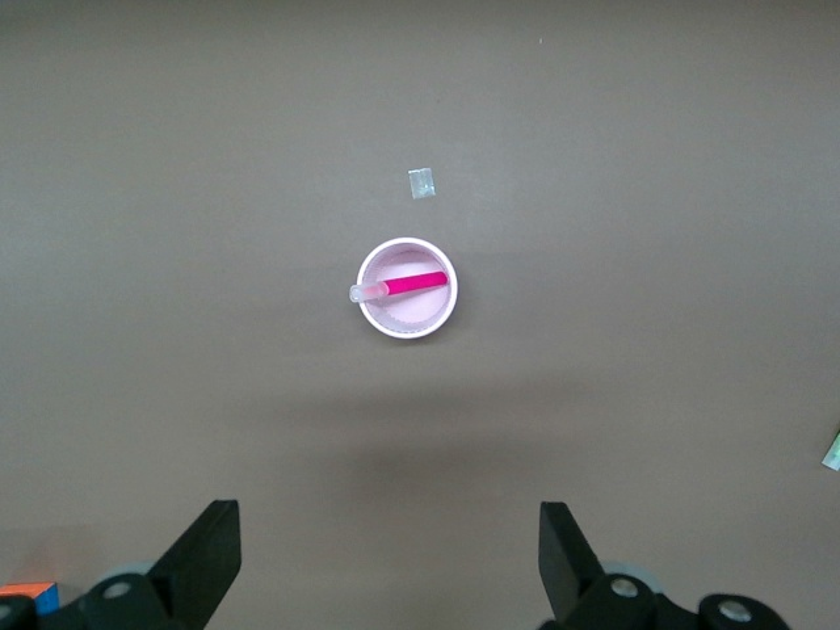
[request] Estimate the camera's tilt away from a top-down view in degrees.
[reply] 5
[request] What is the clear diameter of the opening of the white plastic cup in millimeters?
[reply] 83
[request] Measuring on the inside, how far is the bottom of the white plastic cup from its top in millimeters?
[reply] 85
